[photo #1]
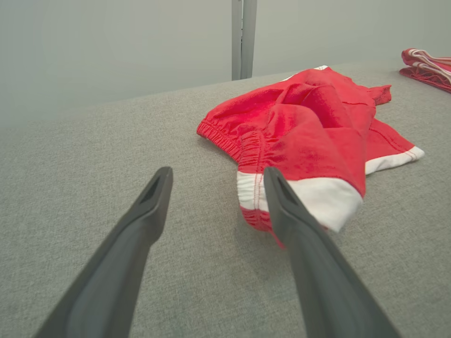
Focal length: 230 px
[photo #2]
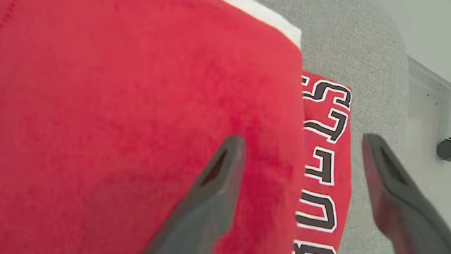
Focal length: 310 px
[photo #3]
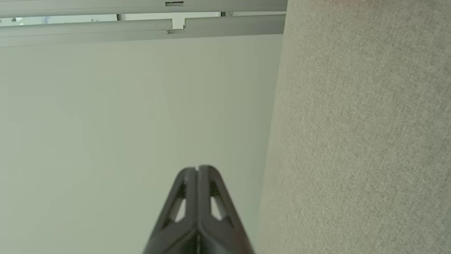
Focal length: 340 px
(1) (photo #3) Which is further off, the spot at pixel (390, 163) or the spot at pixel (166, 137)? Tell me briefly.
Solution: The spot at pixel (166, 137) is more distant.
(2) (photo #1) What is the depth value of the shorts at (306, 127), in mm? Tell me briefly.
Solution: The depth is 164 mm.
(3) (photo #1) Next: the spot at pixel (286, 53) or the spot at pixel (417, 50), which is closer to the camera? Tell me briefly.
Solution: The spot at pixel (417, 50).
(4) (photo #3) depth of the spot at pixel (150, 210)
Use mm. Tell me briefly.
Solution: Its depth is about 913 mm.
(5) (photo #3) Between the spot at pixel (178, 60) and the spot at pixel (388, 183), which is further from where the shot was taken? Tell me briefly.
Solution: The spot at pixel (178, 60) is deeper.
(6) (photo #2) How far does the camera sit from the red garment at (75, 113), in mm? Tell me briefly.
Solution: Approximately 158 mm.
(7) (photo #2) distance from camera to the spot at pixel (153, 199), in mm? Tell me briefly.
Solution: I'd say 156 mm.
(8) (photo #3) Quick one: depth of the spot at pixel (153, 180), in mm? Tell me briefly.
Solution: I'd estimate 866 mm.
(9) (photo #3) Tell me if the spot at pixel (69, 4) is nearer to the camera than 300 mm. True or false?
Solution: false
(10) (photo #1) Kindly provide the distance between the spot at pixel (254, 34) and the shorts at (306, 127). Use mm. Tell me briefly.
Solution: Somewhere around 644 mm.
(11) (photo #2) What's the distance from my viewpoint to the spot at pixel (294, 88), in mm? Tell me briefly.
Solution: 206 mm from the camera.
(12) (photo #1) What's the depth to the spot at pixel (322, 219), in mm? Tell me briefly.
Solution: I'd estimate 125 mm.
